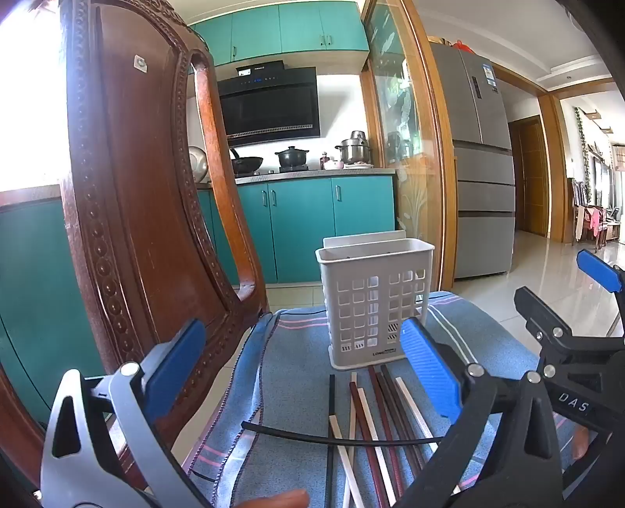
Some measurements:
Of point 373,94 and the crossed sticks at 371,423, the lower depth value goes to the crossed sticks at 371,423.
Along the camera's viewing axis, point 366,49 is 126 centimetres out.
Seen from the camera, point 261,57 lies at a depth of 132 centimetres.
The direct distance between point 379,115 and the crossed sticks at 371,423 works out to 189 centimetres.
Point 257,241 has a depth from the camera of 155 centimetres.
